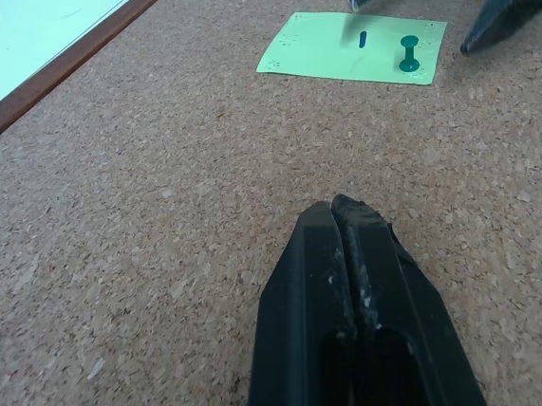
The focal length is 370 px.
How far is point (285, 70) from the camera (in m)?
0.160
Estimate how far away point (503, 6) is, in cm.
11.4
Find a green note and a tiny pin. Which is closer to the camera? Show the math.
Green note: pixel (318, 45), depth: about 16.9 cm
Tiny pin: pixel (409, 64), depth: about 14.8 cm
Compare the depths: 14.8 < 16.9
Closer: tiny pin
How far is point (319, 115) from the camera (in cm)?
13.9
